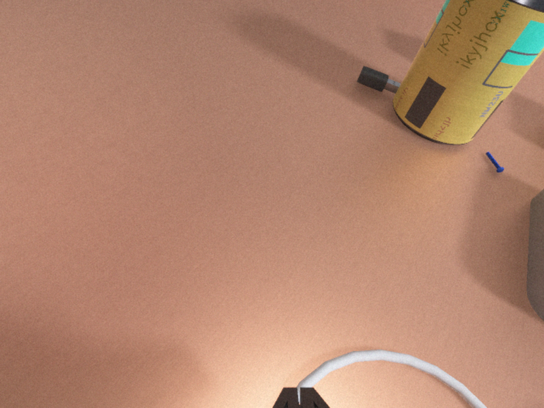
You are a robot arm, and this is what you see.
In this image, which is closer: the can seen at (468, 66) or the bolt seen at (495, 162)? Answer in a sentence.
Measured from the camera, the closer of the can seen at (468, 66) and the bolt seen at (495, 162) is the can.
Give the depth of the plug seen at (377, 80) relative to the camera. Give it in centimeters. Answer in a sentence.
The plug seen at (377, 80) has a depth from the camera of 32.1 cm.
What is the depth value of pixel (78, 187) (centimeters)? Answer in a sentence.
The camera is separated from pixel (78, 187) by 19.2 cm.
